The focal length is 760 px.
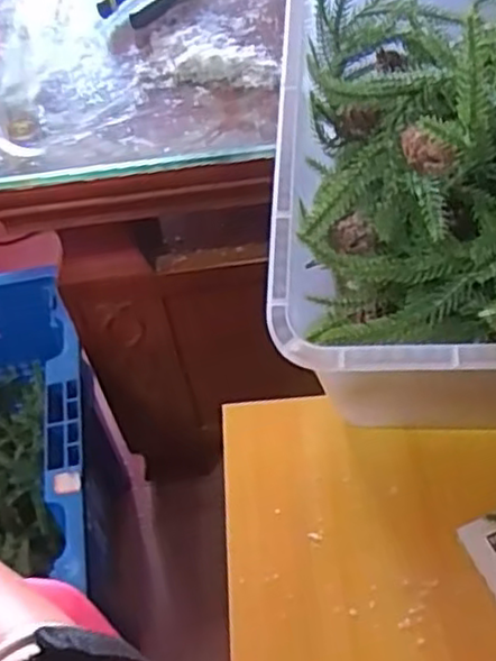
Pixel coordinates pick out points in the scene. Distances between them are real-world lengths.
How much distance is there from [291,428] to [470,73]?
0.212 m

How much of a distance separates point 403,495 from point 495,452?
2.27 inches

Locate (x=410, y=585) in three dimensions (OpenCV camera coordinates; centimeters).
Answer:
(8.0, 12.5, 37.3)

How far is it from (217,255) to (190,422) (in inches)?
10.28

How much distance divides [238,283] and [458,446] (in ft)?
1.032

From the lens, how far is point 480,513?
39.1 cm

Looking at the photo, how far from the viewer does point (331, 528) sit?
15.56 inches

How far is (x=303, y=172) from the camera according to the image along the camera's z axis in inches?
14.56

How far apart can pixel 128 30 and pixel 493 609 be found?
20.80 inches

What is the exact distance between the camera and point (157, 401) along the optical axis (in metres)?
0.833

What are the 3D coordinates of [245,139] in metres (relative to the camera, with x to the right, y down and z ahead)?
(-0.002, -0.139, 0.549)

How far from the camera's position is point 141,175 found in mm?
551

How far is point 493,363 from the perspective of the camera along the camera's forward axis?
29.0cm

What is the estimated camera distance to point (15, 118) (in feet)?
1.914

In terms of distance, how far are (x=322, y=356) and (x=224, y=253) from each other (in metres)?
0.385

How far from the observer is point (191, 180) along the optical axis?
559 millimetres

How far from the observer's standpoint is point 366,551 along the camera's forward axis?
0.385 m

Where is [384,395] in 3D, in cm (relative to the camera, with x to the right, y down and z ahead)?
(6.5, 3.0, 35.6)
